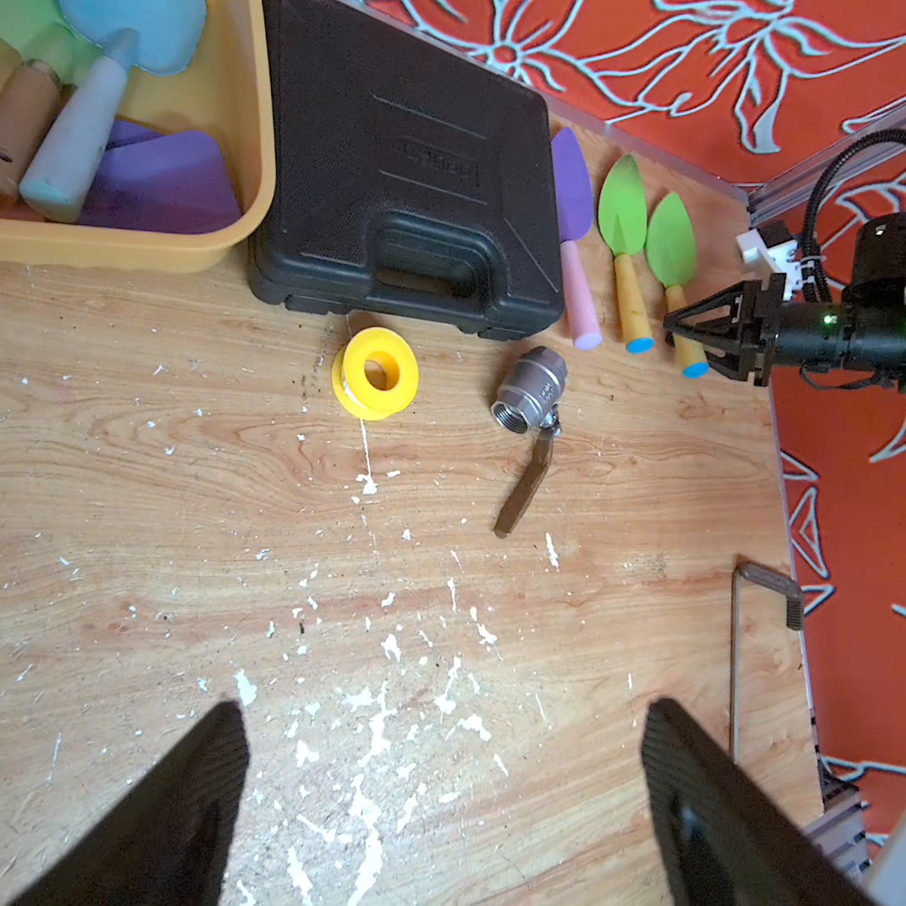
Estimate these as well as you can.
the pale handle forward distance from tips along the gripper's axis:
25.4 centimetres
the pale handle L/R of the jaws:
left
